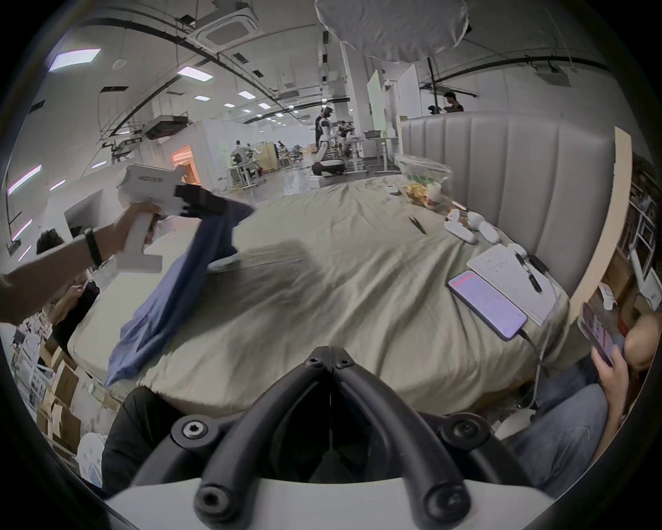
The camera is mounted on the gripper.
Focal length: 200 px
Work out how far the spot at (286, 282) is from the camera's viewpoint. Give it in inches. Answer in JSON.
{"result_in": 17.0}
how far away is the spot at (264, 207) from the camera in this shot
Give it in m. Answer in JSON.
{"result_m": 0.992}
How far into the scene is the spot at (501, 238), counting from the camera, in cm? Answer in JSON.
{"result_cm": 40.2}
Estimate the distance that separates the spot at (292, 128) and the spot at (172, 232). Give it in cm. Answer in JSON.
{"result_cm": 655.6}
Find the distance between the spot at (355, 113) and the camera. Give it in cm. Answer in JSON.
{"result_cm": 455.6}
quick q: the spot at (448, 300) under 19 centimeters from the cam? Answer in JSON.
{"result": false}
